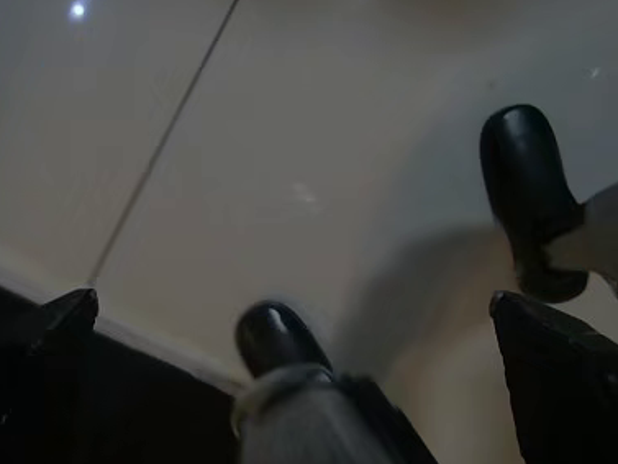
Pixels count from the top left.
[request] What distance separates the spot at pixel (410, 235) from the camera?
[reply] 60.5 cm.
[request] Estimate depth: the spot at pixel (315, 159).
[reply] 58.0 cm.
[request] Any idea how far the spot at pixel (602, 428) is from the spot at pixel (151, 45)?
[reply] 53.0 cm.
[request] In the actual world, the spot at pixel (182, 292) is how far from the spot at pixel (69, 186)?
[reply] 13.1 cm.
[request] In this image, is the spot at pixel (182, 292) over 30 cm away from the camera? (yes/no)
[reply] Yes.
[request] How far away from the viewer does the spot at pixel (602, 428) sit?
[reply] 7.8 cm.
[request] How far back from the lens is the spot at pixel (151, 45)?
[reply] 55.0 cm.
